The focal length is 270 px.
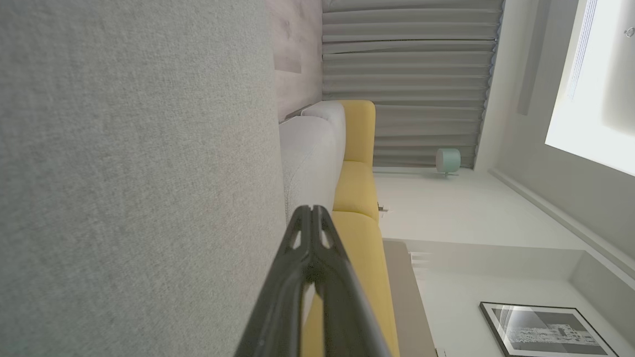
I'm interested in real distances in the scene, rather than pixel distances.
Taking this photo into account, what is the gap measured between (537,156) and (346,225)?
246.0cm

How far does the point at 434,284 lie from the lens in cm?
190.6

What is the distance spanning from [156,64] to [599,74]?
3.281 m

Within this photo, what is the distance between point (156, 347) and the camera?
0.149m

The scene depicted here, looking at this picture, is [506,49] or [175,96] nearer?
[175,96]

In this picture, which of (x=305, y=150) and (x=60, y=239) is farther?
(x=305, y=150)

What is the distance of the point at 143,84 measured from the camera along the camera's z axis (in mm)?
144

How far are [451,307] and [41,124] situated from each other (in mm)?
2070

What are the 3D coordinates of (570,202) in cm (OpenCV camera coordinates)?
(219.9, 20.9, 230.7)

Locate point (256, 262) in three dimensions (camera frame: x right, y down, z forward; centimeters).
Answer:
(-6.8, 9.5, 29.4)

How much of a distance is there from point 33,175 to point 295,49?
7.198 ft

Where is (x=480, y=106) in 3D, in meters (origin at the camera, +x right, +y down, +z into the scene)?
(2.023, -0.898, 3.415)

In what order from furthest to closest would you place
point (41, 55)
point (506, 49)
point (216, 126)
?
point (506, 49) > point (216, 126) > point (41, 55)

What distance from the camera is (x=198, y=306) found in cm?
18.7

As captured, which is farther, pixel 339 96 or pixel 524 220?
pixel 339 96

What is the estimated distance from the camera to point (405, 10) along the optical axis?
3.189 meters

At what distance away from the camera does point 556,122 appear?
2526 millimetres

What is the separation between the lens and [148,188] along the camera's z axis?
0.146 meters

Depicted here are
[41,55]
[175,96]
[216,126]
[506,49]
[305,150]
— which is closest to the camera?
[41,55]

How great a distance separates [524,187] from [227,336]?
3.514 metres

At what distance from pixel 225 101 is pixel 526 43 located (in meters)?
3.993

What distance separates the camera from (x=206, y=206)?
19.9cm

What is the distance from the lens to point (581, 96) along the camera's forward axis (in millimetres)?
2361
